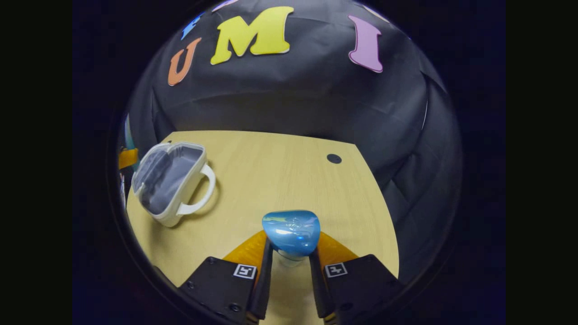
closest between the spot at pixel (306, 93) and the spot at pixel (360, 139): The spot at pixel (306, 93)
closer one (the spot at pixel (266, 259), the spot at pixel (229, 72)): The spot at pixel (266, 259)
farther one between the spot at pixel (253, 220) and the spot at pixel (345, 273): The spot at pixel (253, 220)
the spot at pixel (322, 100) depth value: 20.0 inches
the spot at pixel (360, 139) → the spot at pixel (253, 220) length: 24.1 inches
